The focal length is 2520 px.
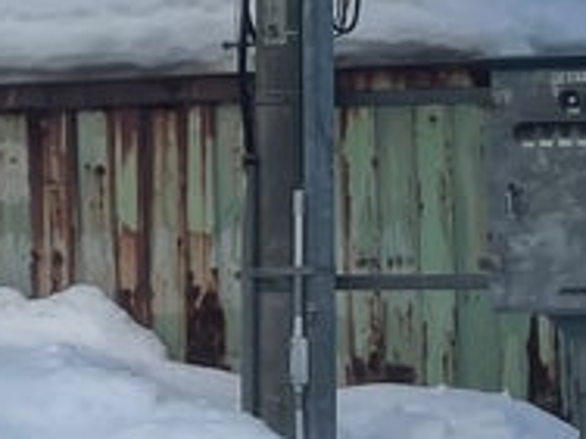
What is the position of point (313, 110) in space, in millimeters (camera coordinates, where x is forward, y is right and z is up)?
(8799, 71, 381)

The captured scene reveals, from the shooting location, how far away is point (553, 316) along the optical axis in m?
8.15

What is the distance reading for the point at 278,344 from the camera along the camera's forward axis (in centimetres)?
882

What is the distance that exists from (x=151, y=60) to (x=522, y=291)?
3013mm

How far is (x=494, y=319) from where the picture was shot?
10409 mm

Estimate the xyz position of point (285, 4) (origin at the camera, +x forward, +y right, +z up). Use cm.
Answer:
(886, -3, 76)

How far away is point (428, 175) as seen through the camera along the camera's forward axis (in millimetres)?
10433

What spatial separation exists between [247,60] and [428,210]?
3.73ft

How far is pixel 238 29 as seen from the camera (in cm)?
946

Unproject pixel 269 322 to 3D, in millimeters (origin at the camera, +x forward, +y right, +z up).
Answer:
(8845, -82, -360)

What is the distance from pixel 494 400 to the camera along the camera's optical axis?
948 centimetres

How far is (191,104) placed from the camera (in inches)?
422

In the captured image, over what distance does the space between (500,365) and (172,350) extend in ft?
4.59

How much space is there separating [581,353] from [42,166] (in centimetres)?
354

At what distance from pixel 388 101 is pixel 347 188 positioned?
5.39 ft

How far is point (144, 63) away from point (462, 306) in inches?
67.1

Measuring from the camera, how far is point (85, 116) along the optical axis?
35.8ft

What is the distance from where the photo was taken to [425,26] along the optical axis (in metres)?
10.2

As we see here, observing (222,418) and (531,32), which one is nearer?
(222,418)

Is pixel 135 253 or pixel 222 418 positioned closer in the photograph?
pixel 222 418
